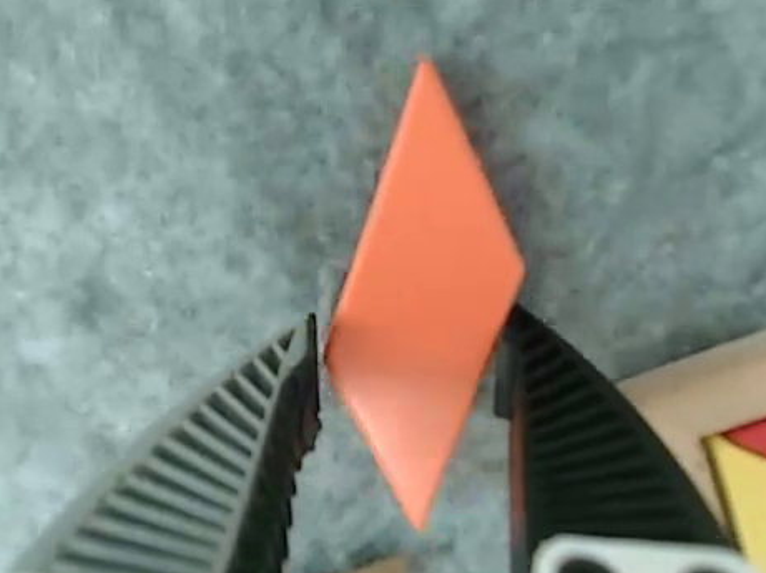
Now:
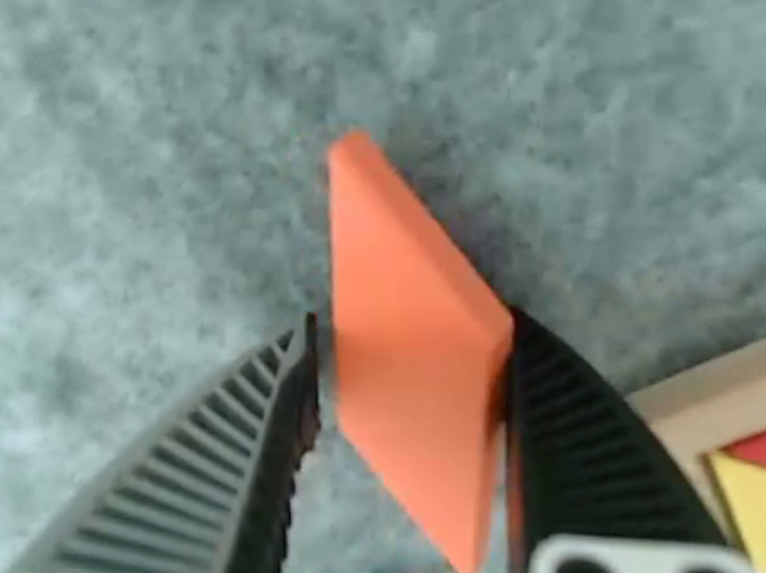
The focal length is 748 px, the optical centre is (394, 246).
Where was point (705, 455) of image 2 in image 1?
[705, 440]
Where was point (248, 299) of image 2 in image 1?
[278, 235]
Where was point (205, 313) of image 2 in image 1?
[235, 244]
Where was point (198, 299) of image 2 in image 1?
[231, 229]
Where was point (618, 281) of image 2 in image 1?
[632, 252]
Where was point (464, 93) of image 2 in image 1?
[501, 50]
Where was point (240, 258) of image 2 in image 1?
[274, 191]
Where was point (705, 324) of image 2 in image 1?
[713, 306]
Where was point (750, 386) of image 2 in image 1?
[755, 365]
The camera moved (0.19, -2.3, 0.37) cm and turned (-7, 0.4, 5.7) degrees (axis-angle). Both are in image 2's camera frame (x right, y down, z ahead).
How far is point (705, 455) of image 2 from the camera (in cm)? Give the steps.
Same point in image 1: (705, 440)
Lens distortion: small
With the camera's turn undone = (705, 440) rotated by (7, -0.4, -5.7) degrees = (705, 314)
Parallax in y = 314 − 455 = -141 px
Pixels from centre = 314 − 246 = 68 px
Depth = (focal length × move down − pixels from centre × move ahead) / parallax = (748 × (-2.3) − 68 × 0.37) / (-141) = (-1720.4 − 25.16) / (-141) = -1745.56 / (-141) = 12.4 cm
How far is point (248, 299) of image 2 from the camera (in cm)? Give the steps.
Same point in image 1: (278, 235)
Lens distortion: small
With the camera's turn undone = (278, 235) rotated by (7, -0.4, -5.7) degrees = (267, 155)
Parallax in y = 155 − 299 = -144 px
Pixels from centre = 155 − 246 = -91 px
Depth = (focal length × move down − pixels from centre × move ahead) / parallax = (748 × (-2.3) − (-91) × 0.37) / (-144) = (-1720.4 − (-33.67)) / (-144) = -1686.73 / (-144) = 11.7 cm
